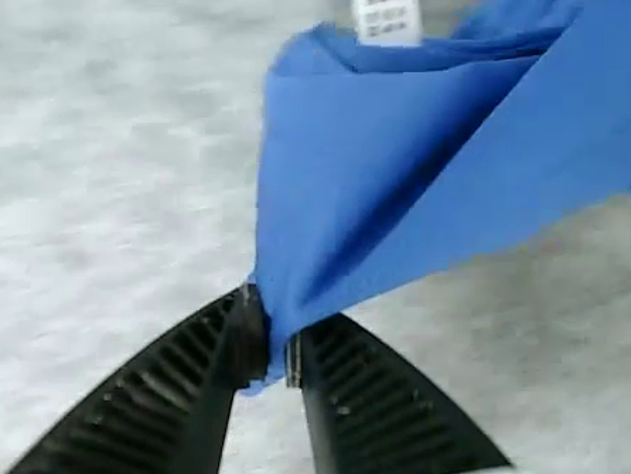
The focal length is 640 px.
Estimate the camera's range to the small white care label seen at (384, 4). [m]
Close to 0.211 m.
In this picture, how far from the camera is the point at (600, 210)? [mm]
Depth: 240 mm.
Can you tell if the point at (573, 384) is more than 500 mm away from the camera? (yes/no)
no
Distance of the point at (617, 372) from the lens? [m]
0.267 m, roughly.
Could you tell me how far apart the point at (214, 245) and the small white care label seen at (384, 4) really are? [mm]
The distance is about 106 mm.
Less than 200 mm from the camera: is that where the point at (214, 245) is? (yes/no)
no
